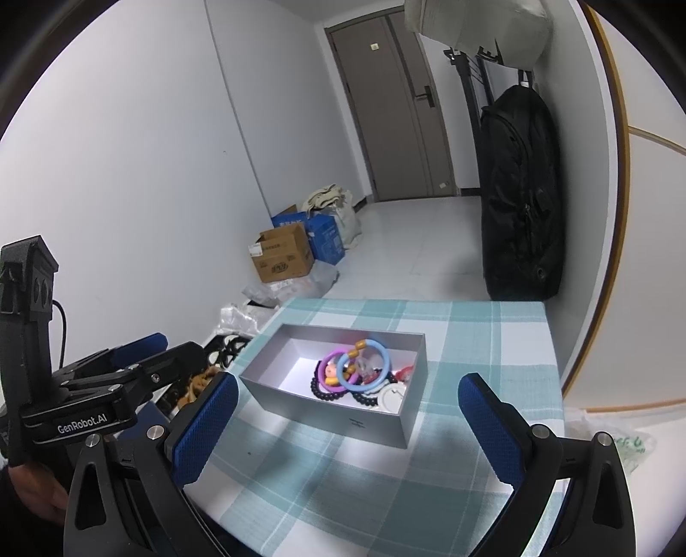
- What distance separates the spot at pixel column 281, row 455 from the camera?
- About 23.7 centimeters
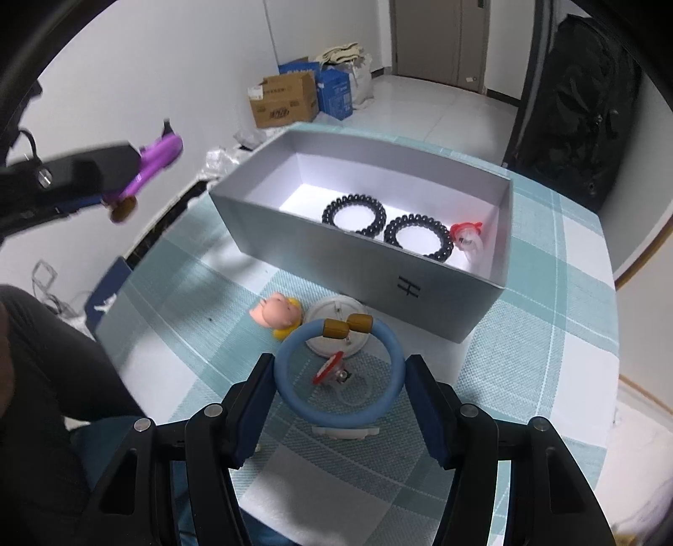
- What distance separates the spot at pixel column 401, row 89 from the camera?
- About 149.7 centimeters
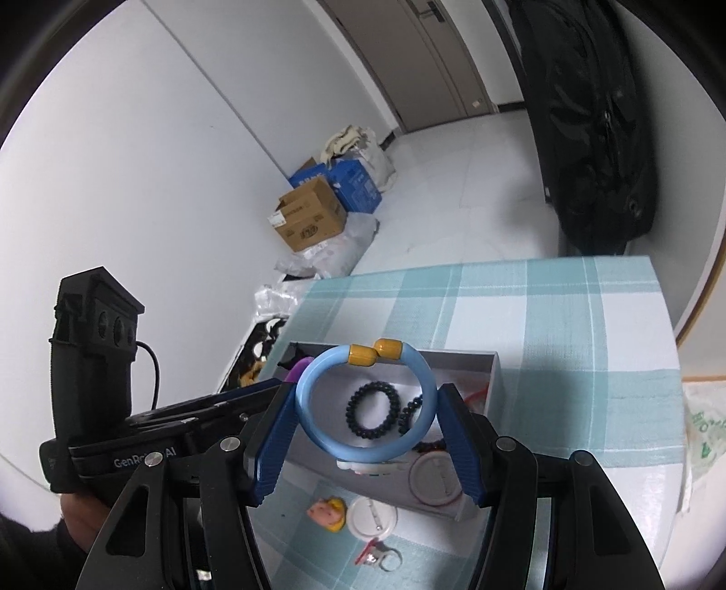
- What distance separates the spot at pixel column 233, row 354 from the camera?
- About 106.8 centimeters
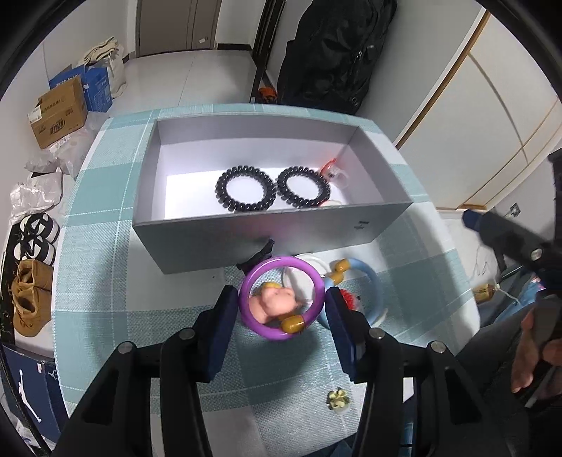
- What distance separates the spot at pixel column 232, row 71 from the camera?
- About 124.2 centimeters
